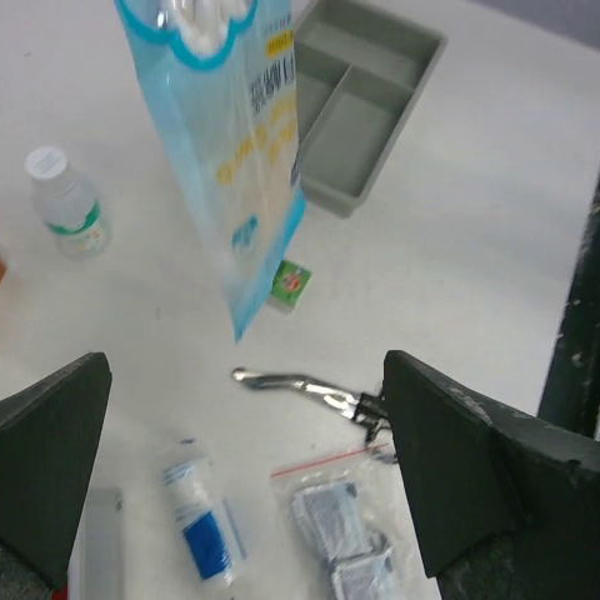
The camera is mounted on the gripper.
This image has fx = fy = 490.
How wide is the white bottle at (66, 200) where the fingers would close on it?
4.4 cm

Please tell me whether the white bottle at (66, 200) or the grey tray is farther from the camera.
The grey tray

